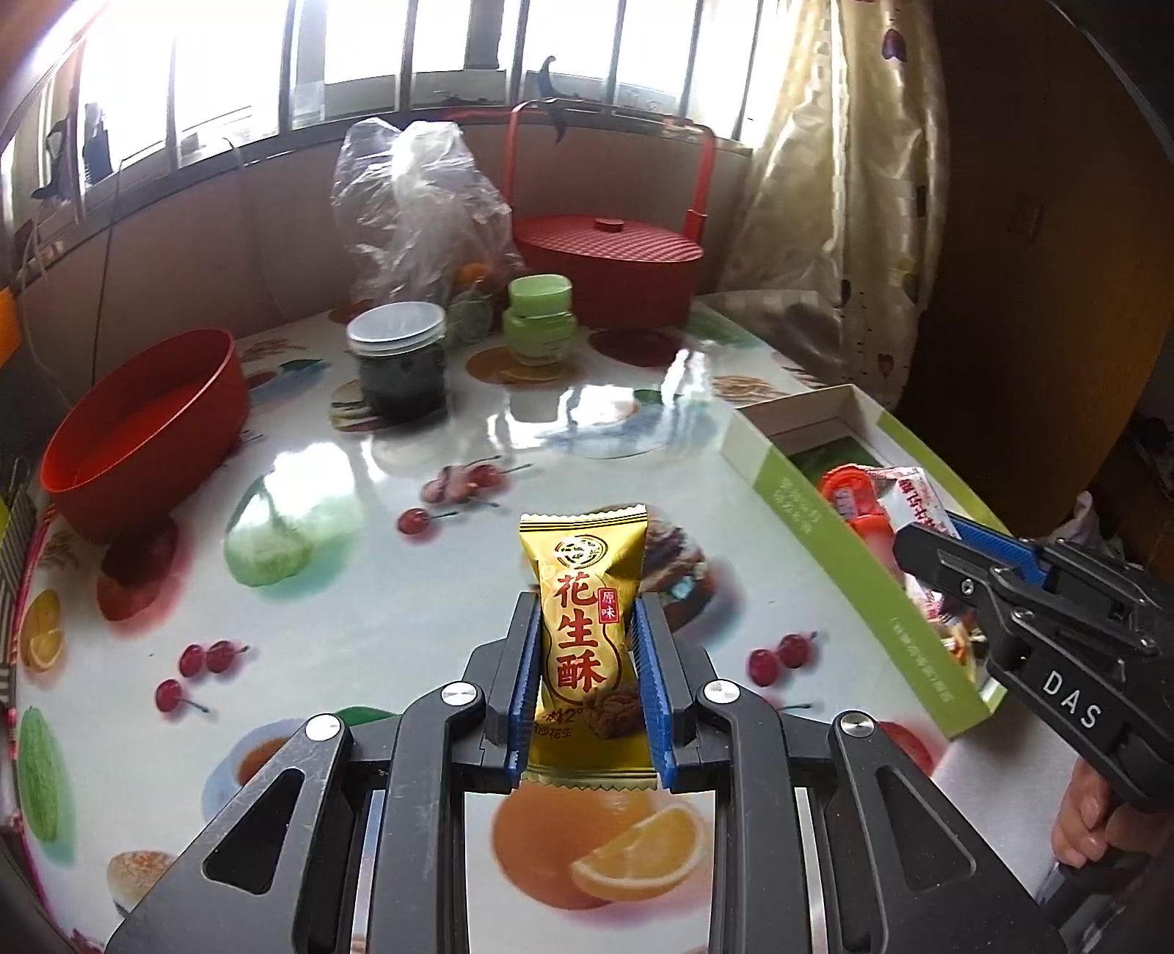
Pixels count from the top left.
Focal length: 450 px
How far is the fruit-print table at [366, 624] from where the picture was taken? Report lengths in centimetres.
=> 18.9 centimetres
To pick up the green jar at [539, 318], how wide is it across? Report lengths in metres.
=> 0.061 metres
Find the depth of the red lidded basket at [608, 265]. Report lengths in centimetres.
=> 37.7 centimetres
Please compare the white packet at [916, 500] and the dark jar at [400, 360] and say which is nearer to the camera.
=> The white packet
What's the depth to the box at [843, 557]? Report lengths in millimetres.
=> 219 millimetres
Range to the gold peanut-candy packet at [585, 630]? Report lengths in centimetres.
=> 10.9 centimetres
